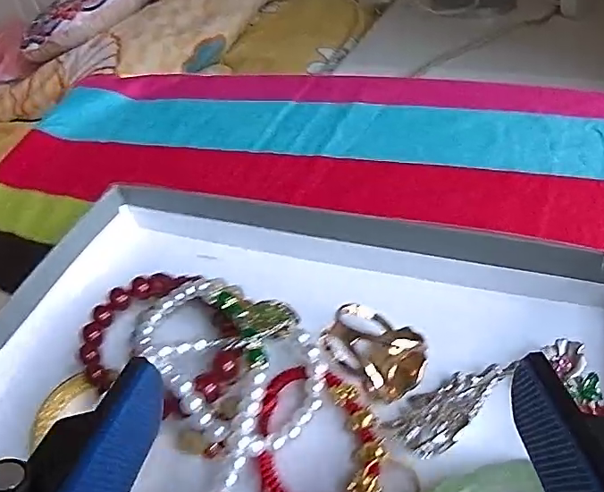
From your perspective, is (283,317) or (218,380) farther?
(283,317)

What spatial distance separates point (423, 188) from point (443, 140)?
0.155ft

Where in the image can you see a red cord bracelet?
(300, 439)

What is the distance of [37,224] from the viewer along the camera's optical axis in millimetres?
358

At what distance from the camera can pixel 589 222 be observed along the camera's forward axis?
24.7 cm

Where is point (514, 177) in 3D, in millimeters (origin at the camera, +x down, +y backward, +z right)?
(-37, -283, 115)

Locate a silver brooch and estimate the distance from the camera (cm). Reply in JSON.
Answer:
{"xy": [452, 403], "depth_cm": 18.5}

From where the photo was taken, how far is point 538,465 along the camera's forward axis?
0.09 m

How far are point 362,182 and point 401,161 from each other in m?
0.03

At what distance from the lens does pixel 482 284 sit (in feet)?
0.75

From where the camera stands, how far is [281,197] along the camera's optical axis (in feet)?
1.03

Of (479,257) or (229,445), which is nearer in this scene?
(229,445)

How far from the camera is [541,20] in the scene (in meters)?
0.75

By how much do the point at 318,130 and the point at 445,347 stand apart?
0.19 m

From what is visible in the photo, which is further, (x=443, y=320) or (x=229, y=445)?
(x=443, y=320)

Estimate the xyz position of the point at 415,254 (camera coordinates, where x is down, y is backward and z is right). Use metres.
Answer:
(0.004, -0.235, 0.049)

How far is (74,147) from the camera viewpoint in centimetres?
43.2

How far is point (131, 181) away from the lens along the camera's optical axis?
0.37 meters

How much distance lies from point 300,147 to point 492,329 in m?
0.18
